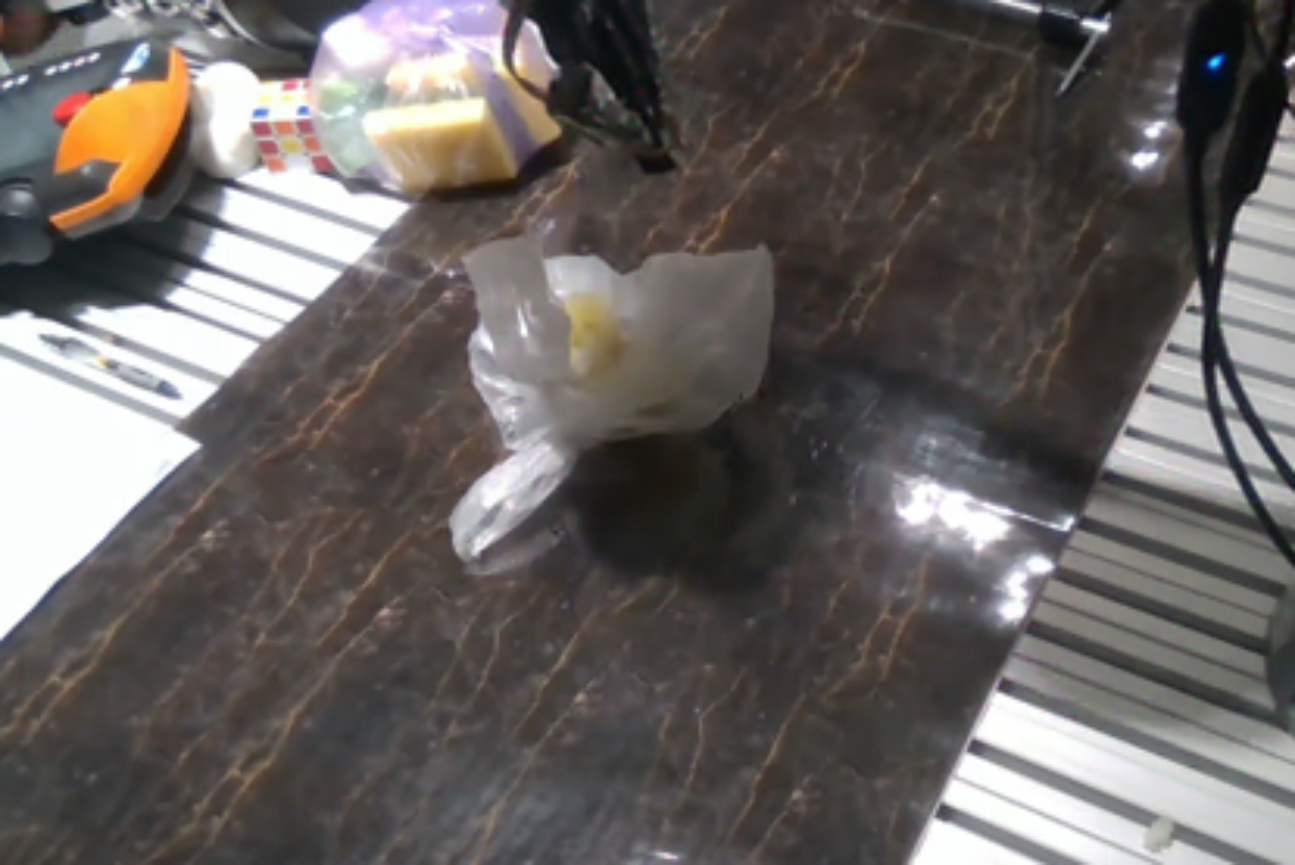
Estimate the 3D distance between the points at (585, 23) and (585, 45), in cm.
1.2
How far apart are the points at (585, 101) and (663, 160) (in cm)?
9.5
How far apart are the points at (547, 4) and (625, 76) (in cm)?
6.5
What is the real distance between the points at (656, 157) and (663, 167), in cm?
0.8
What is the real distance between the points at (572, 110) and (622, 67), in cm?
4.6
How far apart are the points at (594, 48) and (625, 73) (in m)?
0.03
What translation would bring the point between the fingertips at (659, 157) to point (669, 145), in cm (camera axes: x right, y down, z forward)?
0.6, -0.7, -0.1
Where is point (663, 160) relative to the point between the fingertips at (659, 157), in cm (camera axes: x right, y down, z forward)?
0.4, 0.5, -1.5
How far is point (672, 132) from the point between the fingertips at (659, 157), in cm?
1.7
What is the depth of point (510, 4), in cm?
72.8
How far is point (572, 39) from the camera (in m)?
0.73
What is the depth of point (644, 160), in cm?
82.4
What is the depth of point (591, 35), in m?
0.75
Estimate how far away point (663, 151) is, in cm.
82.4
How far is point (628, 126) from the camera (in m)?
0.78
